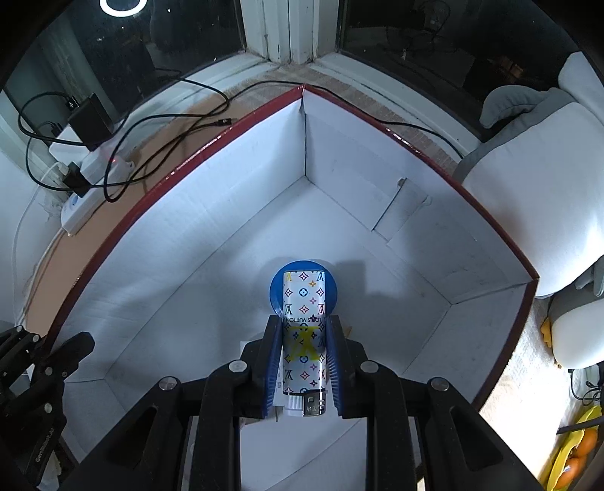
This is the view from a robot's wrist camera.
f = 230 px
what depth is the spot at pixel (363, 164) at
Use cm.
14.2 cm
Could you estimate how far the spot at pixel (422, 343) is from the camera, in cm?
16.9 cm
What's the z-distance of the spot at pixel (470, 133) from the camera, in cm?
22.3 cm
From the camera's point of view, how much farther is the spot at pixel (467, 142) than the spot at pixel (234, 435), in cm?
17.7 cm
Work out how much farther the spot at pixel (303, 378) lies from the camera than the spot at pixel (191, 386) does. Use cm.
4.2 cm
